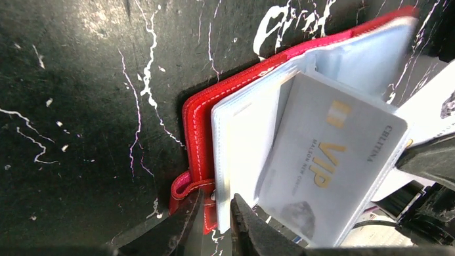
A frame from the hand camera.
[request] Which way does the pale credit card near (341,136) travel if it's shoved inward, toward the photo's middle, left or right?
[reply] left
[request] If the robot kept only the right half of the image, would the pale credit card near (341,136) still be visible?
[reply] yes
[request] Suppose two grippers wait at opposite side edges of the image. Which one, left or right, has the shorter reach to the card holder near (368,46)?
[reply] right
